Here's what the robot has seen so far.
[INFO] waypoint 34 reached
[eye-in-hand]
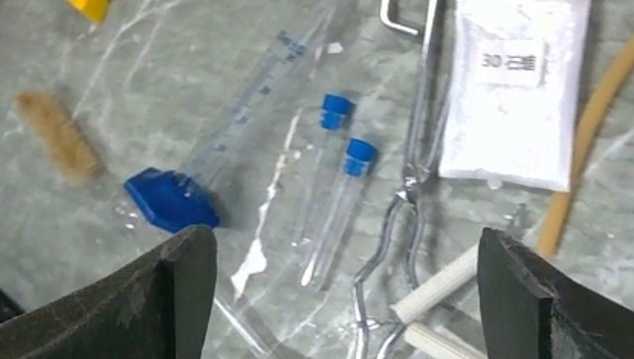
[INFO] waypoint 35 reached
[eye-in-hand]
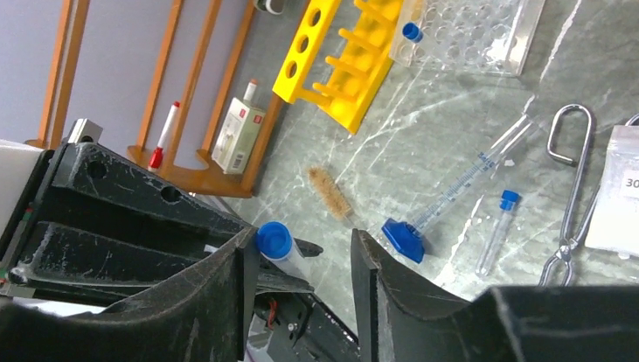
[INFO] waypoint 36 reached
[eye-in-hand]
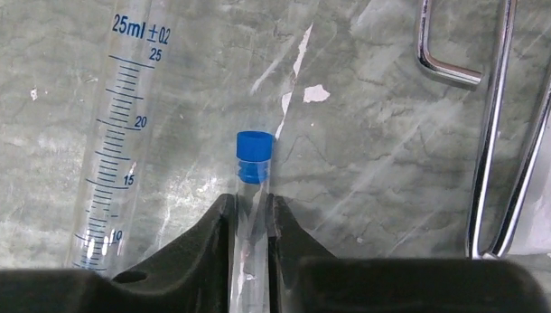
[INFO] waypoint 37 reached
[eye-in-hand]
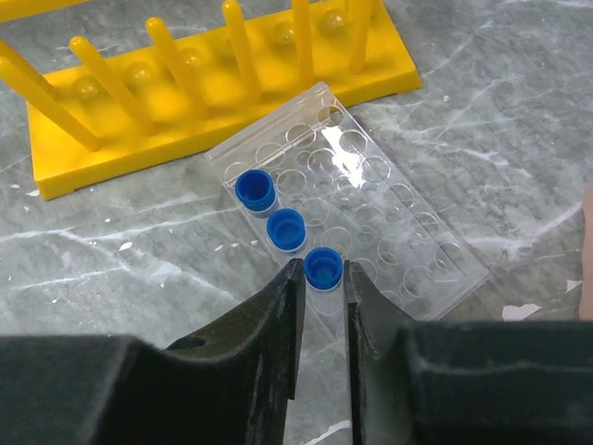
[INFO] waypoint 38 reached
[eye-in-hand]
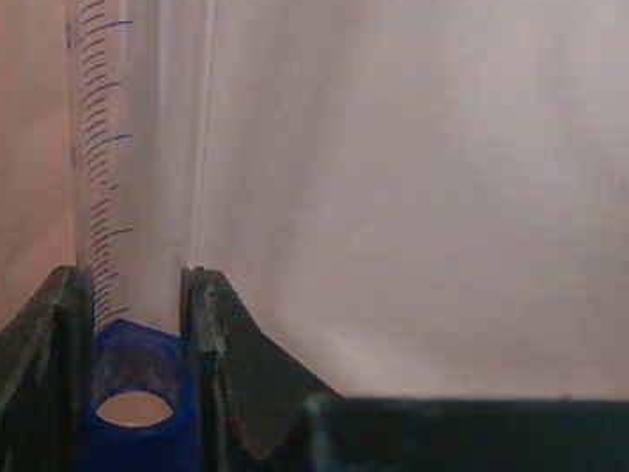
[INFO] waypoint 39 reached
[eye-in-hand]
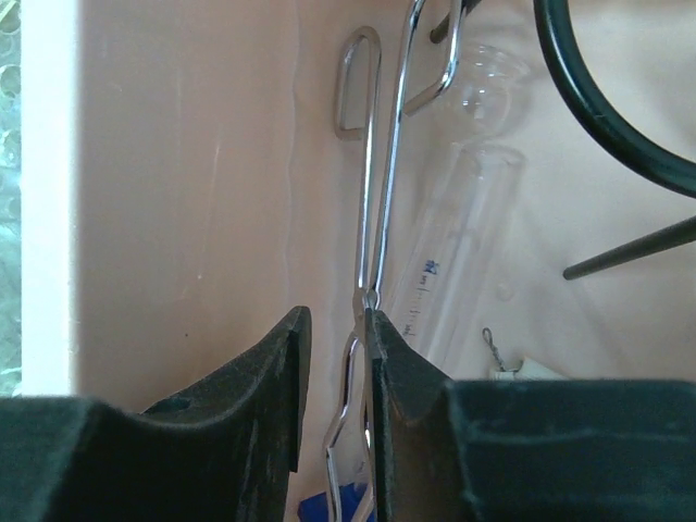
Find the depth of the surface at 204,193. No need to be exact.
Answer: 11cm, roughly.
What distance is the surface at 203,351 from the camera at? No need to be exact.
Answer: Close to 12cm.
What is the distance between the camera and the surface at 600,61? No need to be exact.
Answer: About 19cm from the camera.
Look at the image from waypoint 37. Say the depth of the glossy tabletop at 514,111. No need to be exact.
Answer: 24cm, roughly.
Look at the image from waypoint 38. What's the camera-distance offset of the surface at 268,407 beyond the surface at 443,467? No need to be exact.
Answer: Just about 5cm.
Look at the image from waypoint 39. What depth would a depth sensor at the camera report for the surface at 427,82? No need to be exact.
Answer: 20cm, roughly.
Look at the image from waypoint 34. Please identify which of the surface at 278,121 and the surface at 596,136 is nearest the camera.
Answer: The surface at 596,136 is closest.
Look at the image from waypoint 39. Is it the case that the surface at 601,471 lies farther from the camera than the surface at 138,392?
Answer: Nope
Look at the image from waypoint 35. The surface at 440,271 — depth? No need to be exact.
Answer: About 39cm from the camera.
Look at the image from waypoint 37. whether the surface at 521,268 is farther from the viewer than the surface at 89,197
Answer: Nope
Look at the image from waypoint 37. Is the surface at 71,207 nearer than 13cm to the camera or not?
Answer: Nope
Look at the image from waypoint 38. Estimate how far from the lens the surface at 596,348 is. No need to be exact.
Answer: I'd say 19cm.
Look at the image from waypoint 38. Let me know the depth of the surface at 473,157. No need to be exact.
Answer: The surface at 473,157 sits about 18cm away.
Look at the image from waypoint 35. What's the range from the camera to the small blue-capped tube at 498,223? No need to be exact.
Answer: About 35cm.
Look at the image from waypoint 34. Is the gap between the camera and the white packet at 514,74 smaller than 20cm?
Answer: Nope
